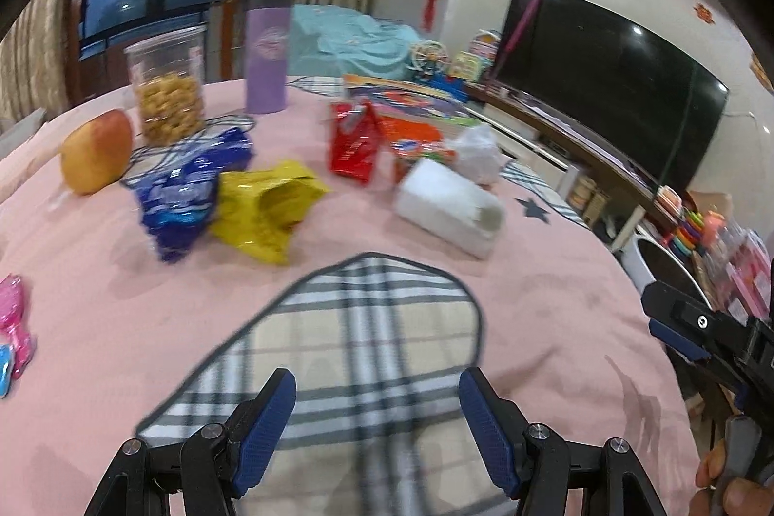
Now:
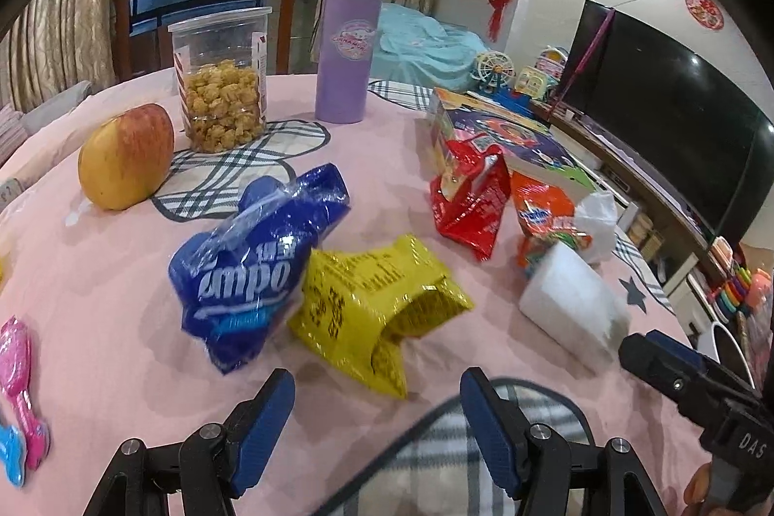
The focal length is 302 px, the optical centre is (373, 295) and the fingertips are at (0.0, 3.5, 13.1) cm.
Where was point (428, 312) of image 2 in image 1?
[296, 199]
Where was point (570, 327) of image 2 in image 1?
[435, 214]
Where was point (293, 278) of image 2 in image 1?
[213, 194]
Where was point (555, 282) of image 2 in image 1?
[417, 182]
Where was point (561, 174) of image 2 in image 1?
[447, 121]
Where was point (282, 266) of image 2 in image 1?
[205, 184]
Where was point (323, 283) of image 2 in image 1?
[229, 189]
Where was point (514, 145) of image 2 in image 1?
[405, 106]
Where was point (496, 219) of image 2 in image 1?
[372, 153]
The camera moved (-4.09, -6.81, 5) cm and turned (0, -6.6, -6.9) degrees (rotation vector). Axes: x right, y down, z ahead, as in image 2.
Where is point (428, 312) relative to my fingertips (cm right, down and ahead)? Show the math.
In image 1: (296, 199)
Lens distortion: too large to triangulate
Depth by eye ≈ 12.3 cm
Right of the camera = (x − centre x) × depth ÷ focal length = (428 − 373) × 12.3 ÷ 302 = 2.2 cm
Down from the camera = (y − centre y) × depth ÷ focal length = (312 − 295) × 12.3 ÷ 302 = 0.7 cm
From the fingertips = (right, down, depth) − fingertips = (2.2, 0.7, 12.3) − (0.0, 3.5, 13.1) = (2.2, -2.8, -0.8) cm
Is that point where the fingertips would close? no
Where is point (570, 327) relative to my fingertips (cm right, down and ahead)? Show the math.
In image 1: (435, 214)
Lens distortion: too large to triangulate
Depth by eye ≈ 14.8 cm
Right of the camera ≈ 11.5 cm
Down from the camera ≈ 1.9 cm
From the fingertips = (right, down, depth) − fingertips = (11.5, 1.9, 14.8) − (0.0, 3.5, 13.1) = (11.5, -1.6, 1.7) cm
Is that point where the fingertips would close? no
